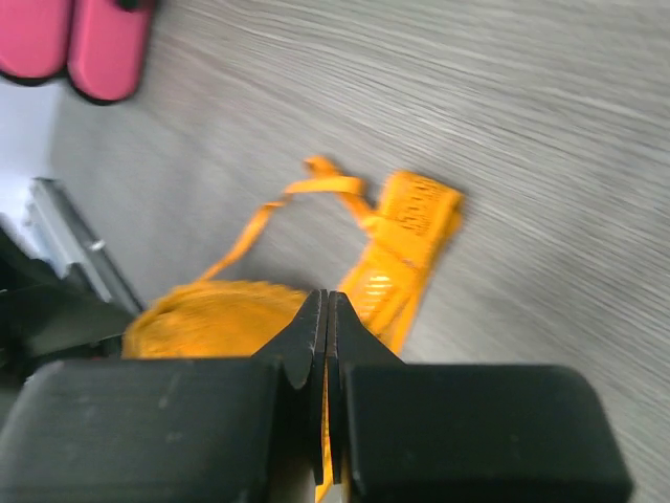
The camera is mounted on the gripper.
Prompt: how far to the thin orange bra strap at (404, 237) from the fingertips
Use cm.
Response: ~6.6cm.

